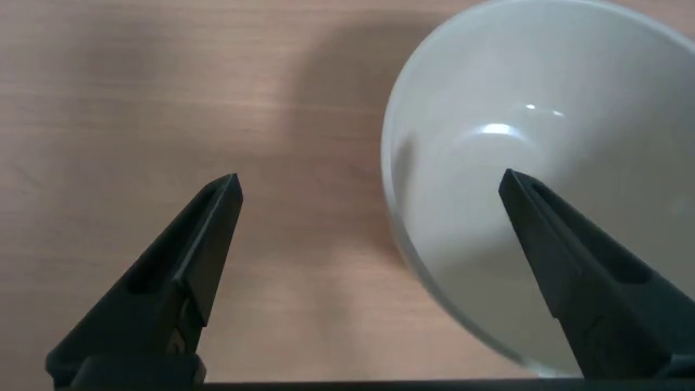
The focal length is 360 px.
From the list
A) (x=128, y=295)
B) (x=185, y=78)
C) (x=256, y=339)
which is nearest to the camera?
(x=128, y=295)

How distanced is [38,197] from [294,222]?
113 mm

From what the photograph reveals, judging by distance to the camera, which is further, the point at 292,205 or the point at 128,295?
the point at 292,205

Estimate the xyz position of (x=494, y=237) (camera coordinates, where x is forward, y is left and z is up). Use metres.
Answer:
(0.167, -0.070, -0.018)

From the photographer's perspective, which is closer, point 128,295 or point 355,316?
point 128,295

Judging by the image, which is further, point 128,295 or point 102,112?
point 102,112

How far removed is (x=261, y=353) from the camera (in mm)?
140

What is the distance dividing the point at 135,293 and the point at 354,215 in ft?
0.333

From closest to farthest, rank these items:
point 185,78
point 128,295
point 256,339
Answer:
point 128,295 < point 256,339 < point 185,78

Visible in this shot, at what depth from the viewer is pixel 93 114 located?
16.9cm

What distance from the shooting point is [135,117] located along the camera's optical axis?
17.0 cm

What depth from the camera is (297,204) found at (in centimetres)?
16.3

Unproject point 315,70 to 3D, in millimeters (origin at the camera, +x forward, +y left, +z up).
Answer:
(191, 17, 71)

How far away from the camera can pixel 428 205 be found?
0.553ft

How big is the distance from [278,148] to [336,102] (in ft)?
0.131

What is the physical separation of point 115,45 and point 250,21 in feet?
0.235

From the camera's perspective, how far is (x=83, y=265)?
145mm

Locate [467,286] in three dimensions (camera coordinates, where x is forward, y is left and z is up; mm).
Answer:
(156, -53, -38)

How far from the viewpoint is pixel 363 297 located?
15.2 cm

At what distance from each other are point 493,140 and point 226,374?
0.163 m

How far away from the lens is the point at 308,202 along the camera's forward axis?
16.4 centimetres

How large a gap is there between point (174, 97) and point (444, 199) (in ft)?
0.472

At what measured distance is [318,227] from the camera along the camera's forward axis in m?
0.160
